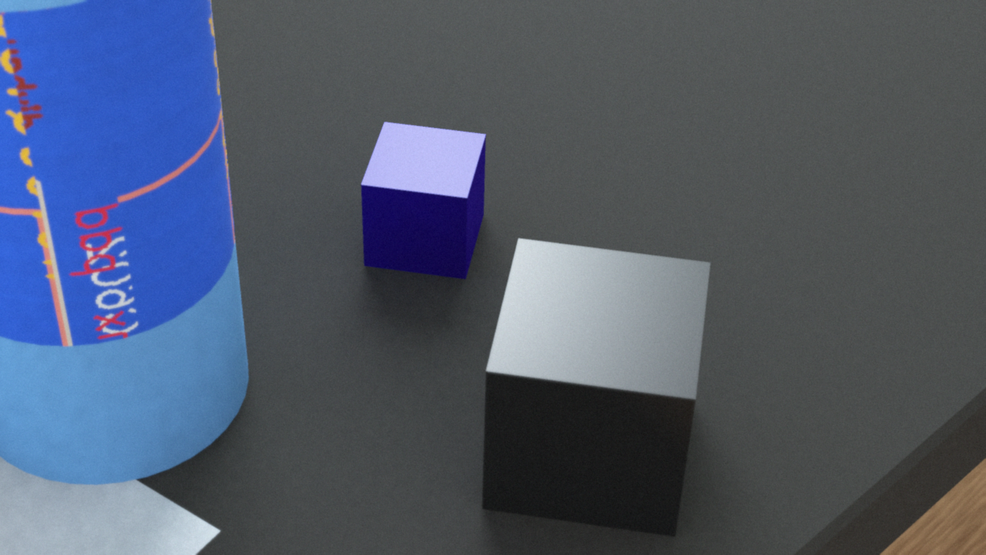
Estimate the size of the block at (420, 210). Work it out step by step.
Real size ~ 3.5 cm
Edge pixels: (413, 272), (431, 128)
Size in pixels = sqrt((431 - 413)**2 + (272 - 128)**2) = 145 px
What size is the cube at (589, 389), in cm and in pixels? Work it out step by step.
Real size ~ 5.6 cm
Edge pixels: (572, 521), (608, 250)
Size in pixels = sqrt((608 - 572)**2 + (521 - 250)**2) = 273 px
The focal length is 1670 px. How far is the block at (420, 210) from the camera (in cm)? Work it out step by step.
Distance = focal length * real size / size in pixels = 1670 * 3.5 / 145 = 40.3 cm
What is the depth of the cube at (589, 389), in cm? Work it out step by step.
Distance = focal length * real size / size in pixels = 1670 * 5.6 / 273 = 34.3 cm
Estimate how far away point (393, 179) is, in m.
0.39
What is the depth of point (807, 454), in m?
0.36
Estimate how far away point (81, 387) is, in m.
0.33
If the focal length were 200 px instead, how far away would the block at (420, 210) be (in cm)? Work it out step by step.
Distance = focal length * real size / size in pixels = 200 * 3.5 / 145 = 4.8 cm
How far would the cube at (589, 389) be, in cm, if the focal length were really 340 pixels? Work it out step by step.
Distance = focal length * real size / size in pixels = 340 * 5.6 / 273 = 7.0 cm
